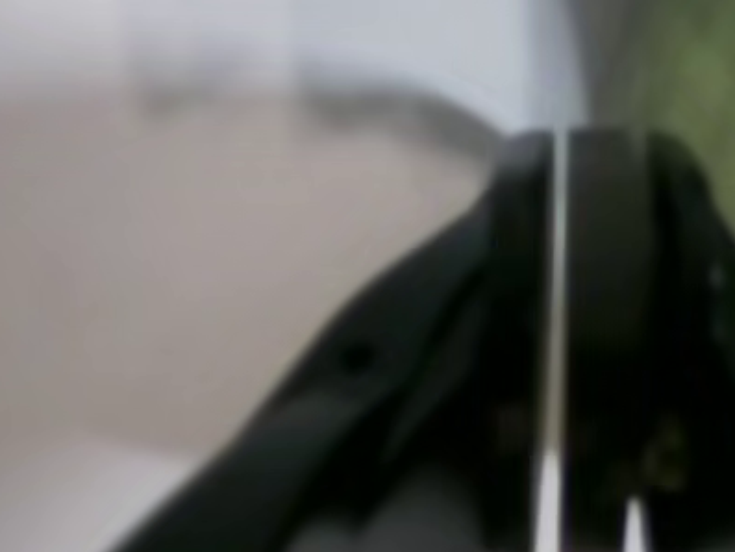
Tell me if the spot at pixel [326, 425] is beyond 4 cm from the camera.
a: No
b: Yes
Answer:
b
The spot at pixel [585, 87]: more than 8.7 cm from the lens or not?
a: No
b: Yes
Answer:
b
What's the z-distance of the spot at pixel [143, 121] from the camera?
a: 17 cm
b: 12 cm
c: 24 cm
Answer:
b
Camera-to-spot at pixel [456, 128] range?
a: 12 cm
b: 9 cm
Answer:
a
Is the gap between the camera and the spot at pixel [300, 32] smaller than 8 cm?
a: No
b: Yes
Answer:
a
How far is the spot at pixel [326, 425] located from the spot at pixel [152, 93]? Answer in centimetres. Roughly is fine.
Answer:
6 cm
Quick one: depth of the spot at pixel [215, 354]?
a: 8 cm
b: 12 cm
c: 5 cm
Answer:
b
